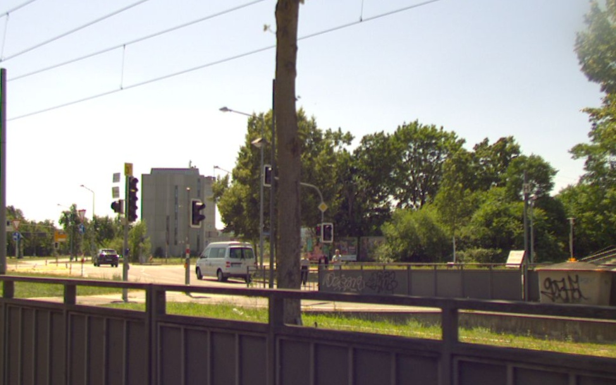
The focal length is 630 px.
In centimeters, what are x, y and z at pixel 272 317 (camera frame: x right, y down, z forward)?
(-82, 275, 1410)

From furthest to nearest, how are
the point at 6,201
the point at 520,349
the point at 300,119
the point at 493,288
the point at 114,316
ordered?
the point at 300,119, the point at 6,201, the point at 493,288, the point at 114,316, the point at 520,349

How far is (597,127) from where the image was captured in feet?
222

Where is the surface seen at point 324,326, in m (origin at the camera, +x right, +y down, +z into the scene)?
(0.31, 2.49, 11.94)

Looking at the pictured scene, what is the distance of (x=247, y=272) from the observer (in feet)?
104

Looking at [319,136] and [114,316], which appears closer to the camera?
[114,316]

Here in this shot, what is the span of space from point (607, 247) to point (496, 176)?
1535 cm

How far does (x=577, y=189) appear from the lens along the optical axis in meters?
66.2

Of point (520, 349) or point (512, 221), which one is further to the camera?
point (512, 221)

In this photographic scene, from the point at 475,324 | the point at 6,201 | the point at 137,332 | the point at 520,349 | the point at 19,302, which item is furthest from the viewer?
the point at 6,201

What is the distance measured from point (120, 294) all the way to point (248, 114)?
19559 mm

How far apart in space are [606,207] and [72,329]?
61442 millimetres

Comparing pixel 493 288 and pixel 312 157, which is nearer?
pixel 493 288

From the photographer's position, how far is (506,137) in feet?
248

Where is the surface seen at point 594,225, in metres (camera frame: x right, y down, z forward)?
(31.27, 3.61, 71.25)

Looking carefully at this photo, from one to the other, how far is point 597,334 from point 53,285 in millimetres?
18753

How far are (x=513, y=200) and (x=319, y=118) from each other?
3145cm

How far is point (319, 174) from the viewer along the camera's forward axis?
4199cm

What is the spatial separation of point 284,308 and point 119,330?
4.74m

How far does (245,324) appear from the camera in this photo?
1215 centimetres

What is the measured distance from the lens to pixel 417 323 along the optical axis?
12.3m

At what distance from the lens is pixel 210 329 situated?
36.8 ft

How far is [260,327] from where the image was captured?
12249mm
